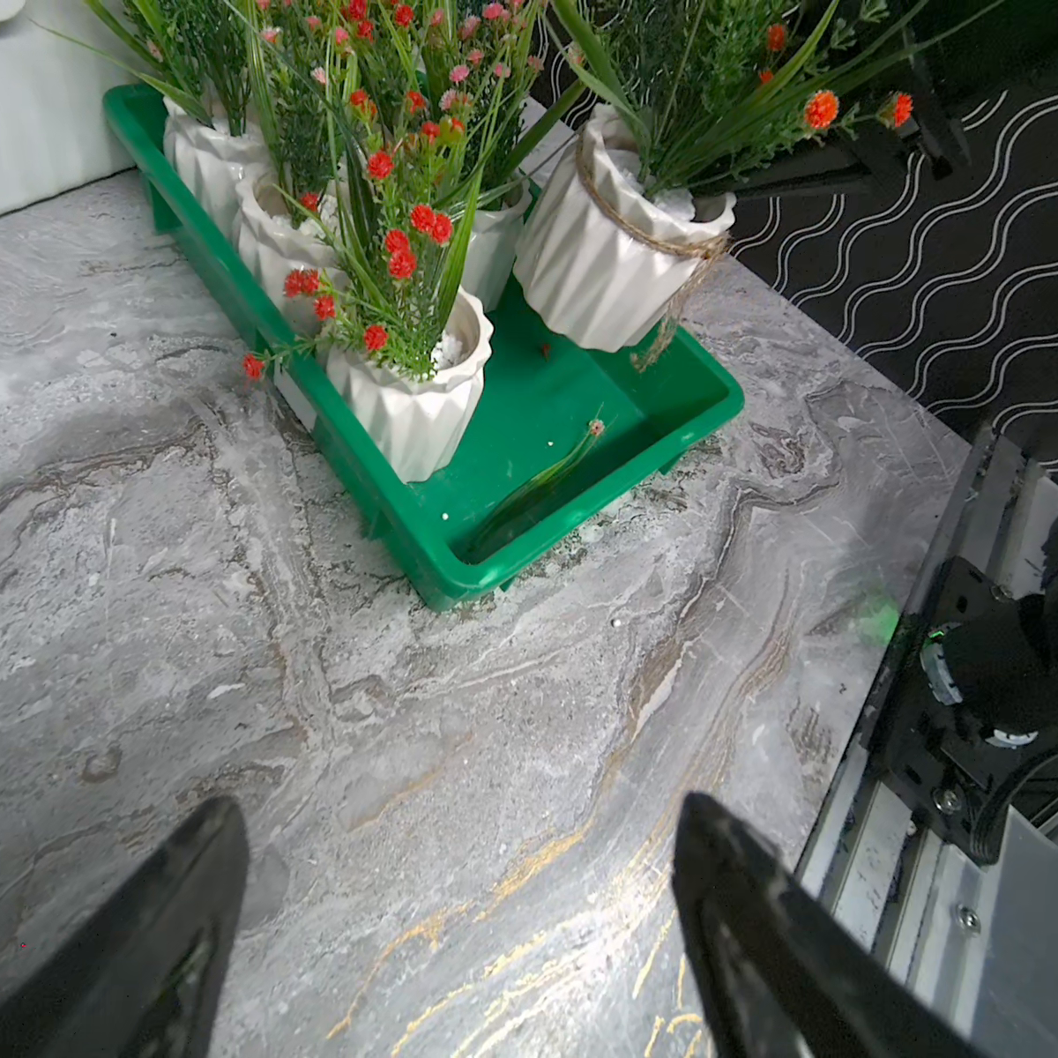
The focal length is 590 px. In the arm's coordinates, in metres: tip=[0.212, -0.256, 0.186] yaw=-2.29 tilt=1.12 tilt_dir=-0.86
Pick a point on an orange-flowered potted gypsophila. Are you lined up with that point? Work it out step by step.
Orange-flowered potted gypsophila: pixel (720, 82)
Spot straight below the gripper: (345, 914)
Gap right in the image ≈ 0.102 m
Gap up in the image ≈ 0.261 m
Image right, in the arm's axes = (cos(yaw), sin(yaw)) = (cos(-2.29), sin(-2.29)) = (-0.659, -0.752)
Image up, in the arm's axes = (-sin(yaw), cos(yaw)) = (0.752, -0.659)
Move = gap right · image right + gap up · image up = 0.102 · (-0.659, -0.752) + 0.261 · (0.752, -0.659) = (0.129, -0.249) m
Target = tip + move = (0.212, -0.256) + (0.129, -0.249) = (0.341, -0.505) m
Distance to move = √(0.129² + (-0.249)²) = 0.280 m
Lined up (within 0.02 m)? 0.280 ≥ 0.02, so no
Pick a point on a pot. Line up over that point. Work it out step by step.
Pot: pixel (597, 280)
Spot straight below the gripper: (345, 914)
Gap right in the image ≈ 0.083 m
Gap up in the image ≈ 0.243 m
Image right, in the arm's axes = (cos(yaw), sin(yaw)) = (cos(-2.29), sin(-2.29)) = (-0.659, -0.752)
Image up, in the arm's axes = (-sin(yaw), cos(yaw)) = (0.752, -0.659)
Move = gap right · image right + gap up · image up = 0.083 · (-0.659, -0.752) + 0.243 · (0.752, -0.659) = (0.128, -0.223) m
Target = tip + move = (0.212, -0.256) + (0.128, -0.223) = (0.340, -0.479) m
Distance to move = √(0.128² + (-0.223)²) = 0.257 m
Lined up to begin with (within 0.02 m)? 0.257 ≥ 0.02, so no
